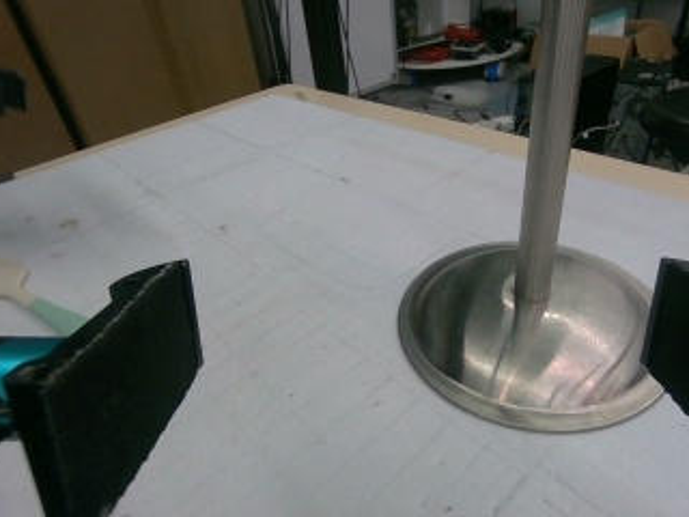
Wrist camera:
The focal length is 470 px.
[request] Please tell me the depth of the surface at (448, 341) as seen from the camera.
[reply] 24.8 centimeters
[request] How far away does the surface at (265, 298) sit from the point where this was shot?
[reply] 30.9 centimeters
[request] How much distance separates the camera from the surface at (513, 382)?
[reply] 22.0 centimeters
[request] nearer the camera? the surface at (138, 492) or the surface at (547, 87)
[reply] the surface at (547, 87)
[request] I wonder if the surface at (362, 253) is further away from the camera than the surface at (479, 367).
[reply] yes
